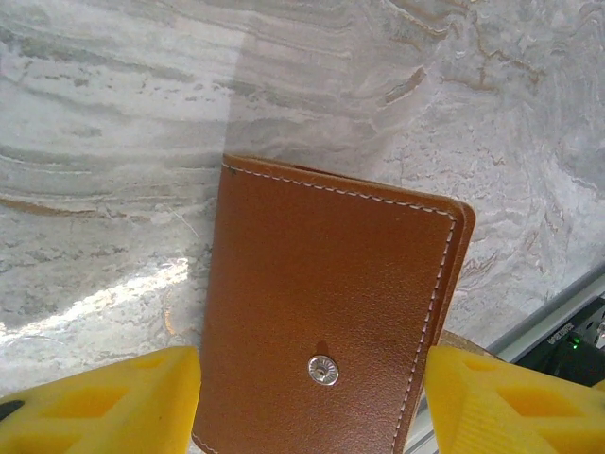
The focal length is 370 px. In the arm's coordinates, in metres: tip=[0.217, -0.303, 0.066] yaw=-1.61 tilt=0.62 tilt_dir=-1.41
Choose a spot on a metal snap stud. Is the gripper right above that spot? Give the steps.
Metal snap stud: pixel (323, 370)
Spot straight below the gripper: (269, 325)
Error right in the picture ≈ 0.009 m
Error up in the picture ≈ -0.011 m
Picture right, in the arm's axes = (cos(yaw), sin(yaw)) = (cos(-1.61), sin(-1.61)) = (-0.039, -0.999)
Picture up, in the arm's axes = (-sin(yaw), cos(yaw)) = (0.999, -0.039)
Move = error right · picture right + error up · picture up = 0.009 · (-0.039, -0.999) + (-0.011) · (0.999, -0.039) = (-0.011, -0.009) m
Target = tip + move = (0.217, -0.303) + (-0.011, -0.009) = (0.206, -0.312) m
Length of the move = √((-0.011)² + (-0.009)²) = 0.014 m
Lined up (within 0.02 m)? 0.014 < 0.02, so yes
